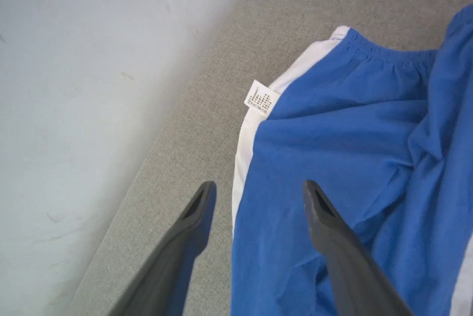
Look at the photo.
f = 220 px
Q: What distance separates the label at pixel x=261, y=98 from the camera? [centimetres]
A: 21 centimetres
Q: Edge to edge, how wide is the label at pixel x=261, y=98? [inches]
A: 1 inch
